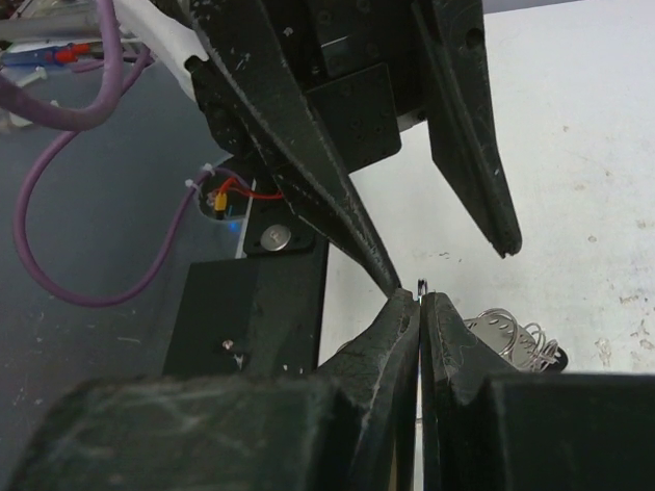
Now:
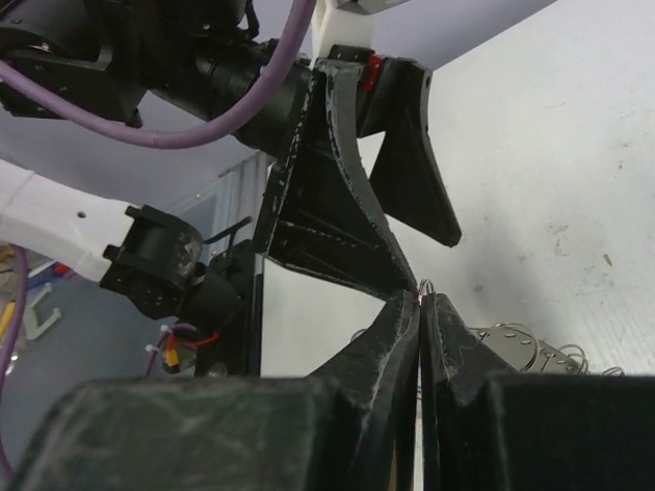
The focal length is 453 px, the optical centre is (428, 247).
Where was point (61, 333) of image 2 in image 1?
[59, 131]
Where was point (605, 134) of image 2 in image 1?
out of view
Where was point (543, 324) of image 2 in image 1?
out of view
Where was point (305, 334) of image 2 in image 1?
[385, 225]
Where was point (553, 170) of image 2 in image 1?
out of view
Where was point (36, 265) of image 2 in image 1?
[24, 42]
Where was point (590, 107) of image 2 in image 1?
out of view
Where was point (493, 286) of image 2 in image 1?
[608, 242]
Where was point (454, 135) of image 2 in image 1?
[581, 79]
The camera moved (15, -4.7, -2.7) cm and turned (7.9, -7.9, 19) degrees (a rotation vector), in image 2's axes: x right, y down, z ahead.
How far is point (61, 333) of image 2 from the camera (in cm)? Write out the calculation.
Same point in image 1: (59, 131)
Lens distortion: small
Corrected for the turn = (59, 131) rotated by (-7.9, 7.9, -19) degrees = (149, 305)
Shift in x = 149 - 61 = 88 px
Pixels from centre = 149 - 428 = -279 px
Depth = (focal length × move right - pixels from centre × move ahead) / shift = (453 × 15 - (-279) × (-2.7)) / 88 = (6795 - 753.3) / 88 = 6041.7 / 88 = 68.7 cm
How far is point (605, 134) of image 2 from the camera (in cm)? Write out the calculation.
Same point in image 1: out of view, so can't triangulate
Depth ≈ 43.4 cm
